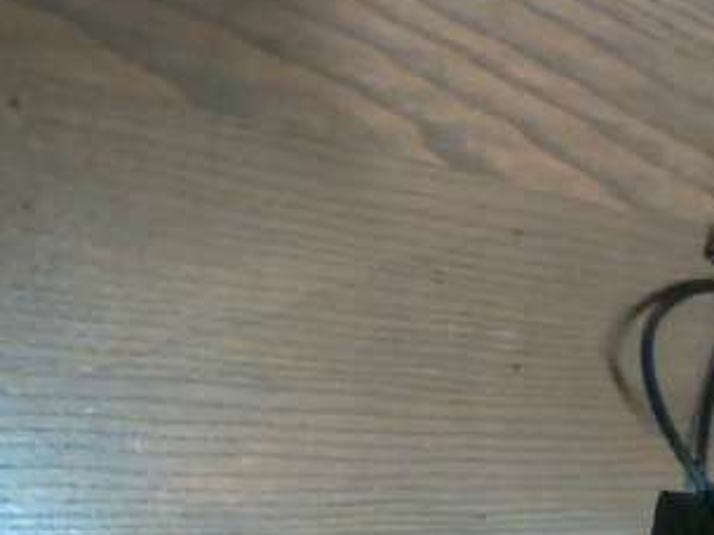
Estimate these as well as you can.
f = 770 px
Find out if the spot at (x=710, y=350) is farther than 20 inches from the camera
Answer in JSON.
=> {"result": false}
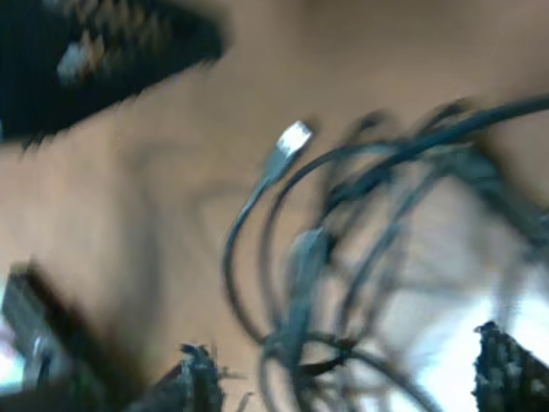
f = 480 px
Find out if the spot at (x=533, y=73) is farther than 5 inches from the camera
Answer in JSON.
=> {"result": true}
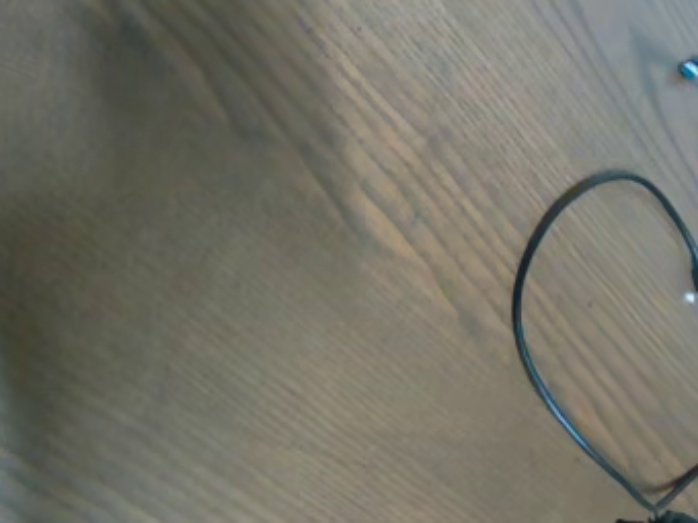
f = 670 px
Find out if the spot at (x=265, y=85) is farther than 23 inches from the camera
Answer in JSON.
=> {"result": false}
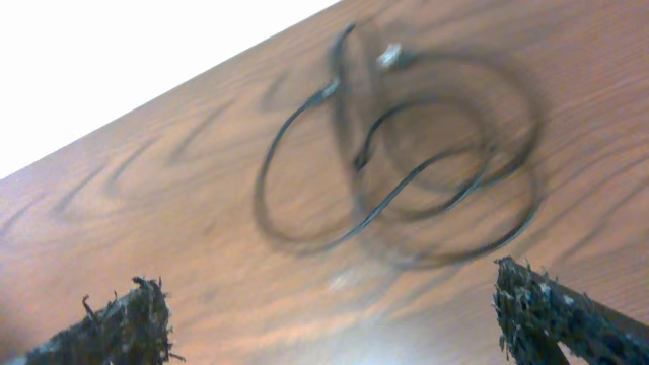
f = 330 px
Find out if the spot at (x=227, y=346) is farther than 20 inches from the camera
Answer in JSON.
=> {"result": false}
